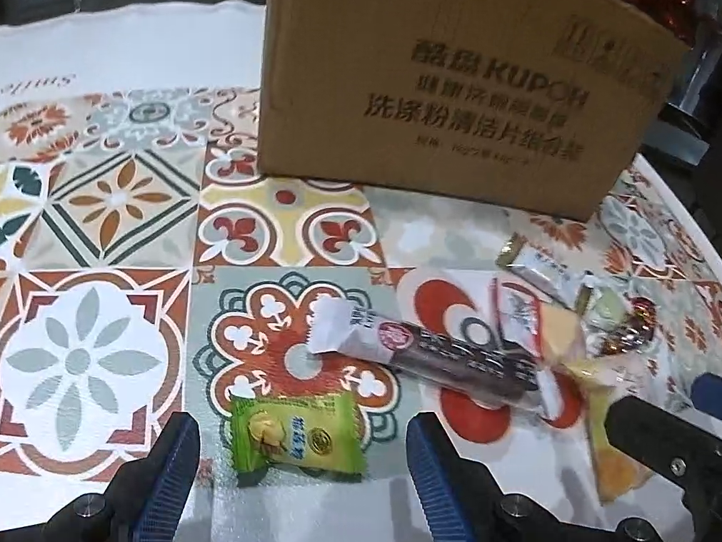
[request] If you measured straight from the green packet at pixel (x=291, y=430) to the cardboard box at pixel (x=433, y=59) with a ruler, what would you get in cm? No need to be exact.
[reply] 17
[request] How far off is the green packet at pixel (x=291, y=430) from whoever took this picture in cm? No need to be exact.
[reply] 14
